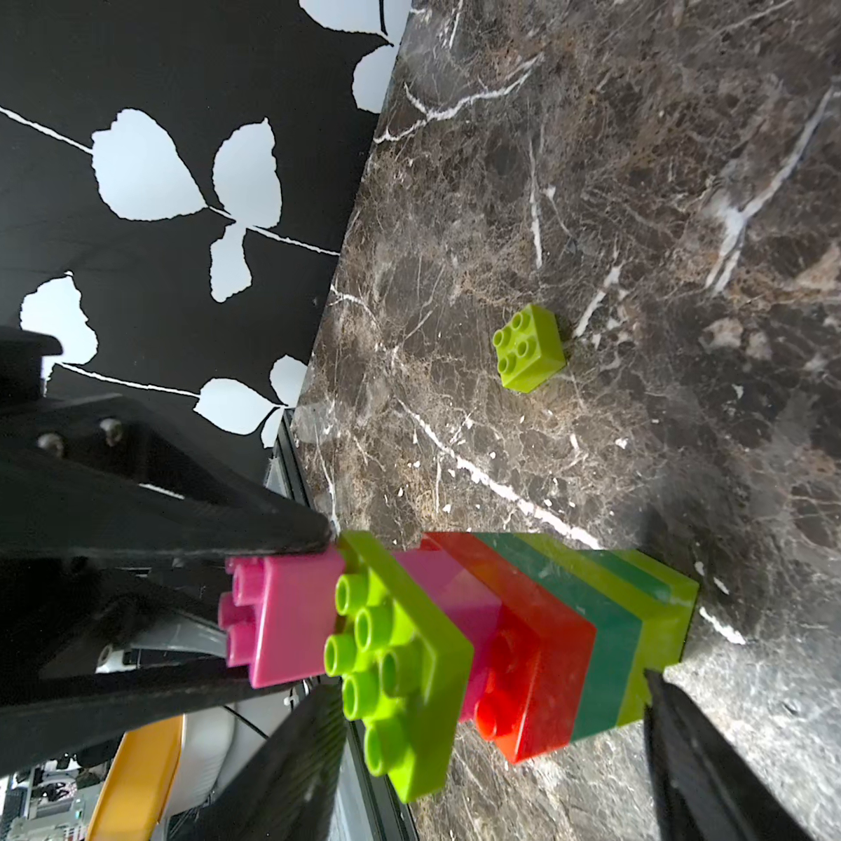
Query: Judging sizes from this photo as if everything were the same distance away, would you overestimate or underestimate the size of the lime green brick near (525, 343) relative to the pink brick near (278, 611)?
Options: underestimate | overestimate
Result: underestimate
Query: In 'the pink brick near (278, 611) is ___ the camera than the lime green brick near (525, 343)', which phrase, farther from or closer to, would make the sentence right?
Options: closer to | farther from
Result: closer to
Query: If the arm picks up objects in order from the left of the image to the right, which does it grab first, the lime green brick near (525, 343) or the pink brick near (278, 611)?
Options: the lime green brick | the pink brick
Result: the pink brick
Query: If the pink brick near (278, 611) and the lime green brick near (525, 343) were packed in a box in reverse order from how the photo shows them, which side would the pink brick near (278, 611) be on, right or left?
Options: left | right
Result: right
